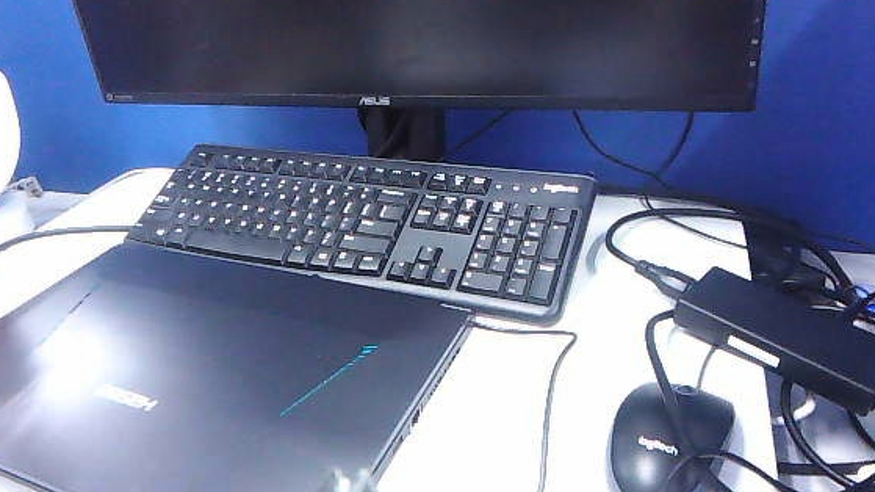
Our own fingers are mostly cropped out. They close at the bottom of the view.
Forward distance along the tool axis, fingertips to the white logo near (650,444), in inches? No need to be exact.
8

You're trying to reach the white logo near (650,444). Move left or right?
right

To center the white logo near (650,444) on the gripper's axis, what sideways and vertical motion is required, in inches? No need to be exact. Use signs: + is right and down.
[5, 9]

